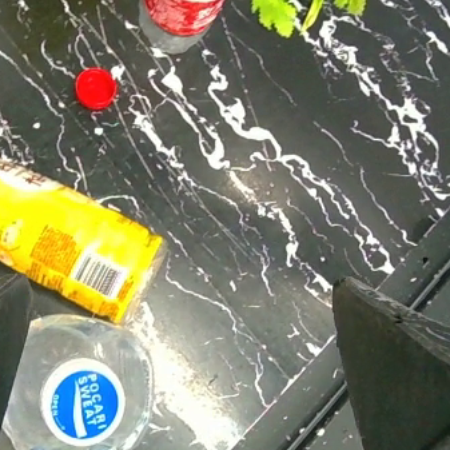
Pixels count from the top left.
**Question:** Would a person facing the camera need to reach to their right to get the yellow juice bottle located at <74, 246>?
**Answer:** Yes.

**Question:** Which edge of the photo, left or right, is the yellow juice bottle located at <74, 246> nearer to?
**Answer:** Left.

**Question:** Panning which way, left or right, would be sensible if you want the red cap located at <95, 83> centred in the shot?
**Answer:** Left.

